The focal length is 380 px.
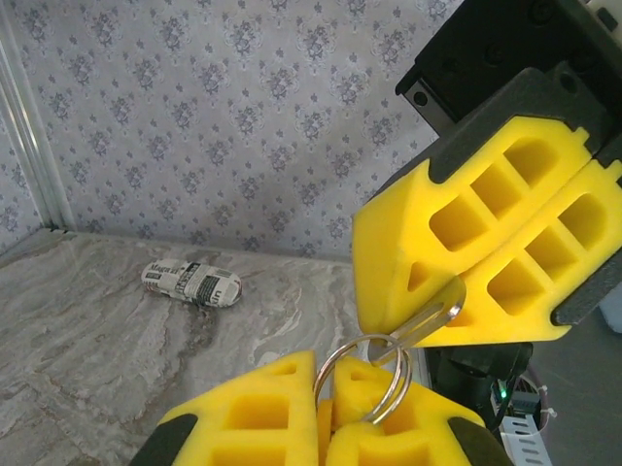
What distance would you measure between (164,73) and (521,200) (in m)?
0.681

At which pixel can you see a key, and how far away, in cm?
(436, 313), 7.9 cm

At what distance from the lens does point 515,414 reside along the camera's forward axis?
0.457 metres

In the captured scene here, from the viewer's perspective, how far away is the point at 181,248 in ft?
2.346

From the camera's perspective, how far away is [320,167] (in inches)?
27.11

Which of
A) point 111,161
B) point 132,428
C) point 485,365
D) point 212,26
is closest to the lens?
point 485,365

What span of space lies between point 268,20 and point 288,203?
0.310 meters

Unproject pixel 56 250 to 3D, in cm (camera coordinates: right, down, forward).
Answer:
(-47.1, 3.2, 68.7)

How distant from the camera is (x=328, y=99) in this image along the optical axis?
0.626 metres

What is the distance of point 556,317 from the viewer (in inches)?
3.28

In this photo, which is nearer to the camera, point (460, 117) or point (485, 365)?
point (460, 117)

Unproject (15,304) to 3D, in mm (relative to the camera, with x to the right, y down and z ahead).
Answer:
(-453, 107, 568)

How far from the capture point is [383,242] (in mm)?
89

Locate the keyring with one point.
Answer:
(368, 340)

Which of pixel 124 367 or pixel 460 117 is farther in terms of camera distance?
pixel 124 367

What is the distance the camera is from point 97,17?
60.3cm

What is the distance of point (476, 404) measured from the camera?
43.7 centimetres

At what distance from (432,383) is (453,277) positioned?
1.421 ft

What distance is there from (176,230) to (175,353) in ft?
1.168
